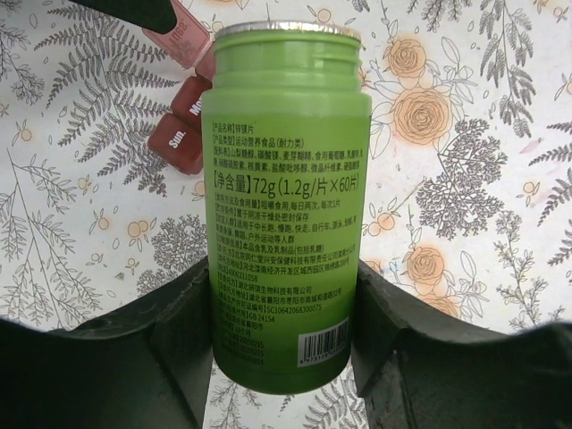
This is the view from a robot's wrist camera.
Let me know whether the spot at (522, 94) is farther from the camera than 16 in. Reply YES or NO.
NO

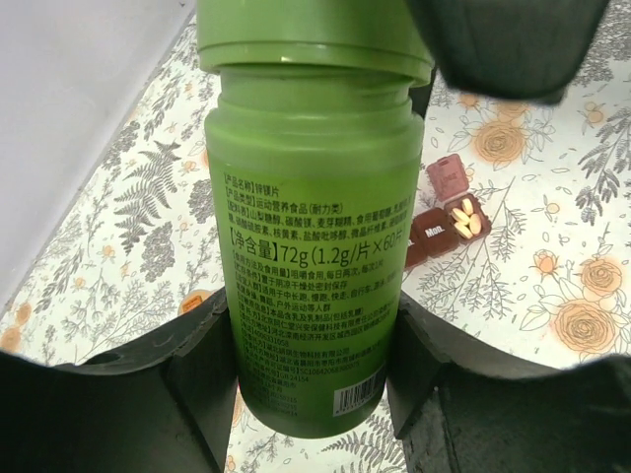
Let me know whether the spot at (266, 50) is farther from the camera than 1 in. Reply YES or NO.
YES

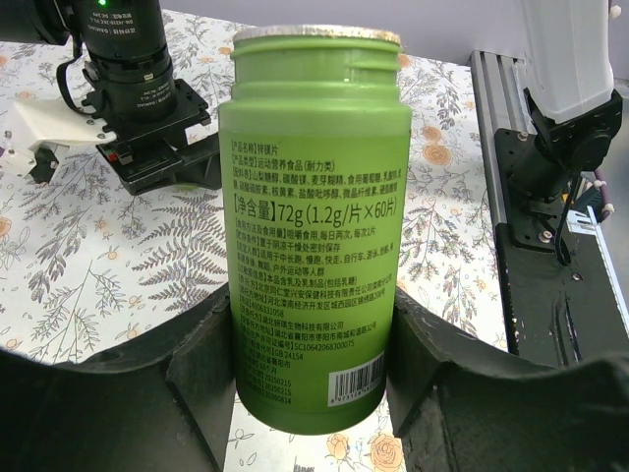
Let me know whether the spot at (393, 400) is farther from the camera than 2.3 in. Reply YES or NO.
YES

